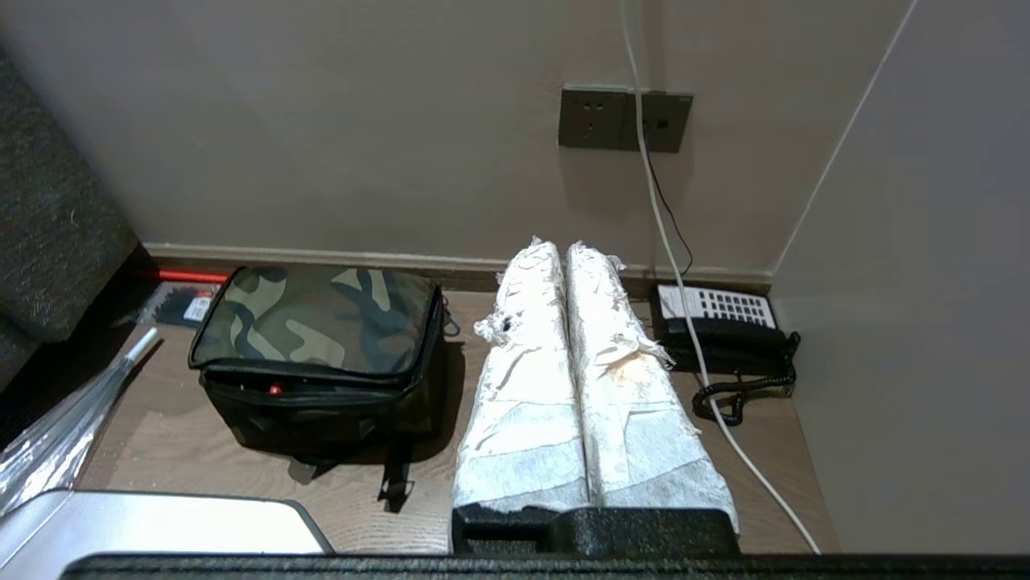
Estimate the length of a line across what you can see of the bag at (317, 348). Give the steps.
Real size ≈ 29.8 cm
Edges: (317, 266), (317, 464)
Size in the image = 464 - 266 = 198 px
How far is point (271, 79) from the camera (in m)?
0.73
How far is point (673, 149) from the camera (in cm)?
77.1
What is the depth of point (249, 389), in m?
0.67
